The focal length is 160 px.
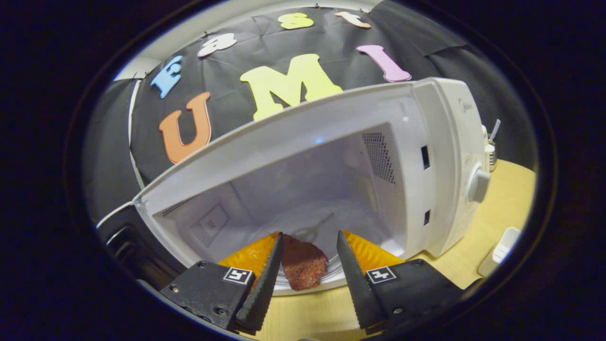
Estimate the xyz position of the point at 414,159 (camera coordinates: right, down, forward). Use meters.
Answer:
(0.095, -0.014, 0.106)

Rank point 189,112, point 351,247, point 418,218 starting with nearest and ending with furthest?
1. point 351,247
2. point 418,218
3. point 189,112

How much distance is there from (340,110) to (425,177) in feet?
0.360

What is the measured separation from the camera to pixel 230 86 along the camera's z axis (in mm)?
460

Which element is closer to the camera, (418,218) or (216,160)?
(216,160)

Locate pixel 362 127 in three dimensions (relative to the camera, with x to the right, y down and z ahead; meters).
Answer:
(0.038, -0.035, 0.091)

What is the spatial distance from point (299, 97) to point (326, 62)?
253 mm

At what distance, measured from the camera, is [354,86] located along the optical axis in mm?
499

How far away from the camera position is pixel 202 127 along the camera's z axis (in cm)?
46.4

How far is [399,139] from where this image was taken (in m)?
0.099

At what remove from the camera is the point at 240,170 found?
0.093 meters

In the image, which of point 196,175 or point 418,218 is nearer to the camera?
point 196,175

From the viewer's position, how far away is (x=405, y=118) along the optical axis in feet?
0.303

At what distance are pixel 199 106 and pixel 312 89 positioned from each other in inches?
18.47

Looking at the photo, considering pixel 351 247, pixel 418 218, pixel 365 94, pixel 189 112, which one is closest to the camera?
pixel 365 94

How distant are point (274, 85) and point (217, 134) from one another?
12.04 inches

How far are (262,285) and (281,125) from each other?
0.108 m

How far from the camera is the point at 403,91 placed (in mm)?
84

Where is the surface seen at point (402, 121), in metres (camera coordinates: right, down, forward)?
(0.076, -0.046, 0.093)

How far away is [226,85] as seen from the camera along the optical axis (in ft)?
1.500

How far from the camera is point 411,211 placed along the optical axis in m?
0.124

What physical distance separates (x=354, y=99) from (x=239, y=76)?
2.070 feet

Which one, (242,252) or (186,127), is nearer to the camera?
(242,252)
